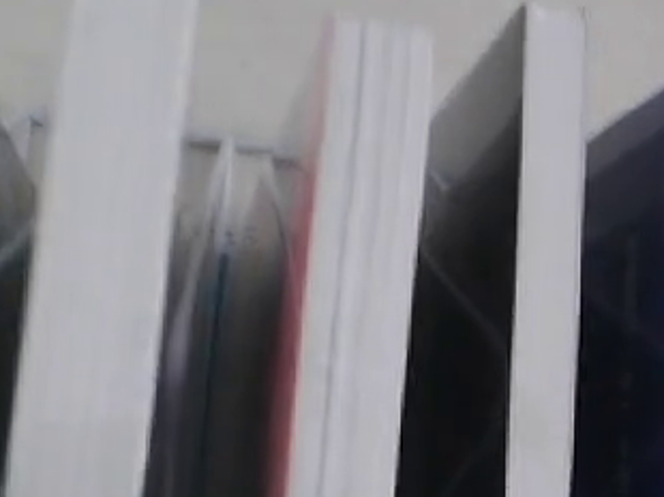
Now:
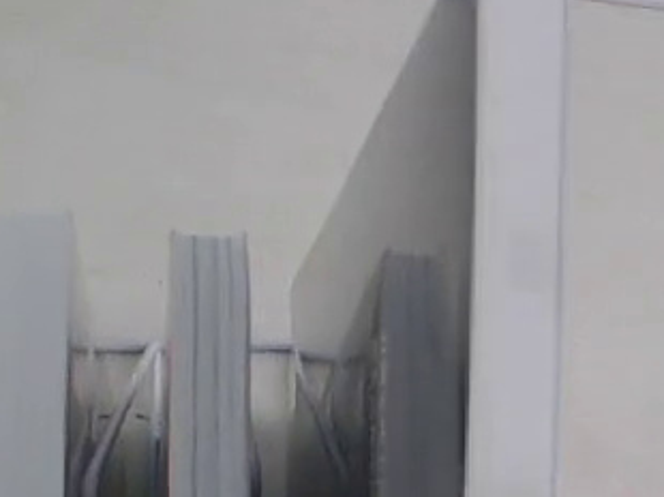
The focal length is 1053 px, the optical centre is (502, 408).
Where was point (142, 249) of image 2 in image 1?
[222, 13]
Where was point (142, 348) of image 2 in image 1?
[217, 143]
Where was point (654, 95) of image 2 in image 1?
out of view
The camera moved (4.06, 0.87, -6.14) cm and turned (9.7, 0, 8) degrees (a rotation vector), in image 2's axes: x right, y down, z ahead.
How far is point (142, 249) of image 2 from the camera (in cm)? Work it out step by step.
Match in image 1: (222, 13)
Lens distortion: small
Without the rotation = (222, 13) rotated by (-9.7, 0, -8) degrees = (196, 246)
Disparity in x = 196 - 142 = 54 px
Pixels from centre = 196 - 502 = -306 px
Depth = (focal length * move right - pixels from centre * move ahead) / disparity = (1053 * 4.06 - (-306) * (-6.14)) / 54 = (4275.18 - 1878.84) / 54 = 2396.34 / 54 = 44.4 cm
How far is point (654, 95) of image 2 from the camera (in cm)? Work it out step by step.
Match in image 1: out of view, so can't triangulate
Depth: about 53.3 cm
